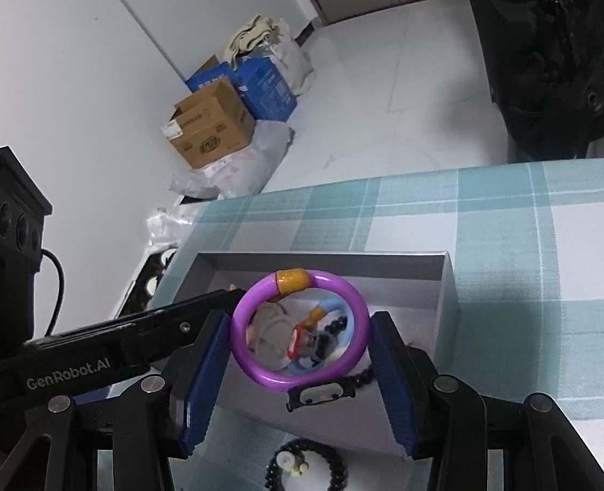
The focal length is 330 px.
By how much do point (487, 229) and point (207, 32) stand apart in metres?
1.586

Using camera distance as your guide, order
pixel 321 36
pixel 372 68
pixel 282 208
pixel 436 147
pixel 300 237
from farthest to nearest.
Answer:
pixel 321 36
pixel 372 68
pixel 436 147
pixel 282 208
pixel 300 237

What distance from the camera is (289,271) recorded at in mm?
125

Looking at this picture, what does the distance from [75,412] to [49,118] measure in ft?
3.626

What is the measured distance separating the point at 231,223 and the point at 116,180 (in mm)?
874

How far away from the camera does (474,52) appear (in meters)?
1.079

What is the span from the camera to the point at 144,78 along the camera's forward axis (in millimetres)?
1053

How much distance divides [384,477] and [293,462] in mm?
54

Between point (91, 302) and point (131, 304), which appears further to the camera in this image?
point (131, 304)

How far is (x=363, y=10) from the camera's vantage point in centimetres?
192.8

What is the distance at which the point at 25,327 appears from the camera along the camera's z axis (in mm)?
119

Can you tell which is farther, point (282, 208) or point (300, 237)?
point (282, 208)

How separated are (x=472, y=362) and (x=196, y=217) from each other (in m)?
0.340

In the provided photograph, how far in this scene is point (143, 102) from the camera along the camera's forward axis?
106.5 centimetres

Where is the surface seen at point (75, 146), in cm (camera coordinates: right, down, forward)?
(-73.1, -31.2, 86.0)

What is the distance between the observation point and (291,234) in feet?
1.000

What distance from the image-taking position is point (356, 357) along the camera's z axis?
11.0 centimetres

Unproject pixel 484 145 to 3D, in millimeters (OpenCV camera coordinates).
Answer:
(508, -273, 802)

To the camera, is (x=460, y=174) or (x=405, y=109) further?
(x=405, y=109)

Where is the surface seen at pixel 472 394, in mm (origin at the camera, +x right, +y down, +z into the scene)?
(42, 37, 69)

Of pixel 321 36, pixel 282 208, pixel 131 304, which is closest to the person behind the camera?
pixel 282 208

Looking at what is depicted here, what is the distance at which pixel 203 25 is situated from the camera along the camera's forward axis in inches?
50.13

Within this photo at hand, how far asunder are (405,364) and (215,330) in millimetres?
60
